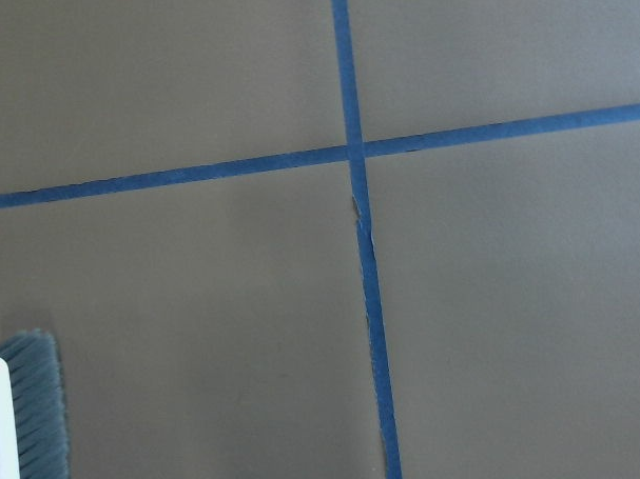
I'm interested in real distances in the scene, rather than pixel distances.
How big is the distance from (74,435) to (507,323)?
11.54 inches

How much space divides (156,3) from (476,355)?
1.030 feet

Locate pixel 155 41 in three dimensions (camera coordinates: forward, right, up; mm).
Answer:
(330, -112, 135)

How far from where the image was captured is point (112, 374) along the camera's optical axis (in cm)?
32.7

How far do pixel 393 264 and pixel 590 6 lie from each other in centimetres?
20.2

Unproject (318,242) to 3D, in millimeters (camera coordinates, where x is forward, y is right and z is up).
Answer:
(314, -1, -2)

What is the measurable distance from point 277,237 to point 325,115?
8.5cm

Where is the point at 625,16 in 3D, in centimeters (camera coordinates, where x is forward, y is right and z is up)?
(29.7, 18.9, 13.8)

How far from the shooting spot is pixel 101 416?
327mm

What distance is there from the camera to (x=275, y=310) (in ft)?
1.04

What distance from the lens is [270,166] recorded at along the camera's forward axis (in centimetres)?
31.9

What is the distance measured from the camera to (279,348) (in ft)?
1.03

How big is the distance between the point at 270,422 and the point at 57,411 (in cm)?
14.5

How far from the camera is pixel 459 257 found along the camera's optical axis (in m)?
0.30

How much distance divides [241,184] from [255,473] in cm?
18.7

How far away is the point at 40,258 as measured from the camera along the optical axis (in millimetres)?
336

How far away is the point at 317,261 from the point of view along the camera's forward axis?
12.37 inches

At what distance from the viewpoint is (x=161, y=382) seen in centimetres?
32.3

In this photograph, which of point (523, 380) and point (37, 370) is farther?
point (37, 370)

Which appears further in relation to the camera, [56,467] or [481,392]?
[56,467]
